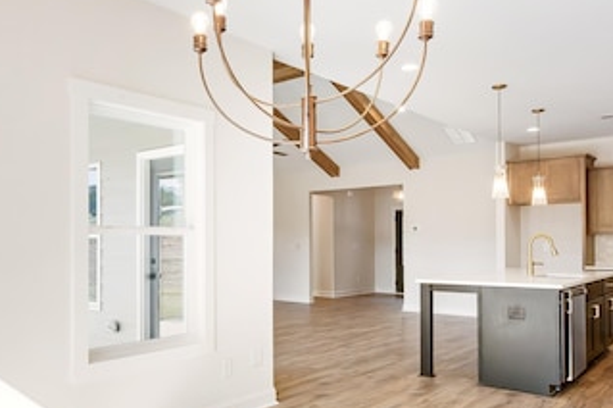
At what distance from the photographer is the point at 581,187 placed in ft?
26.5

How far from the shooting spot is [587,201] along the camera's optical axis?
8210 millimetres

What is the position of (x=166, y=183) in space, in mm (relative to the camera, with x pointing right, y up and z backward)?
(-1182, 163, -4688)

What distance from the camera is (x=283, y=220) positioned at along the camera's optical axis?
11.9 metres

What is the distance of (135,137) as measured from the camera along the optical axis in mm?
4875

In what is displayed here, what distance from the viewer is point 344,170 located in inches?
435

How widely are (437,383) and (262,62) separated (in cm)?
308

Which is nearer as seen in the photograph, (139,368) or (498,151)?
(139,368)

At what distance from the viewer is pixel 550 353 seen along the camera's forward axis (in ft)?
15.5

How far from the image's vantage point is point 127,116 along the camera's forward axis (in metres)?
3.43

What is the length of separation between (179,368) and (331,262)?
351 inches

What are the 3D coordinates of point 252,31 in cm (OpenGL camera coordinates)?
(-39, 117, -398)

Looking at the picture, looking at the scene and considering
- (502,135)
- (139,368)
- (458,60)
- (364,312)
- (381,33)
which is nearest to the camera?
(381,33)

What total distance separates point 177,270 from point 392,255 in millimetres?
9442

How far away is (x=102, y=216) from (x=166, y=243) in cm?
101

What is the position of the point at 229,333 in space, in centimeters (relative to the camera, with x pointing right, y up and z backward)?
(-54, -90, -389)

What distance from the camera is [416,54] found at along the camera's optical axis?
4.65 meters

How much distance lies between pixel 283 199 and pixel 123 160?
7.14 m

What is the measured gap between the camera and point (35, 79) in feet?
9.32

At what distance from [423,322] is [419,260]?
4.71 metres

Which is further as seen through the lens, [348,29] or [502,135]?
[502,135]

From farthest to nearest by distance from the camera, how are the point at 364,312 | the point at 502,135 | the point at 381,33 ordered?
the point at 364,312 > the point at 502,135 > the point at 381,33

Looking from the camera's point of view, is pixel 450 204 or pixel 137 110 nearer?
pixel 137 110
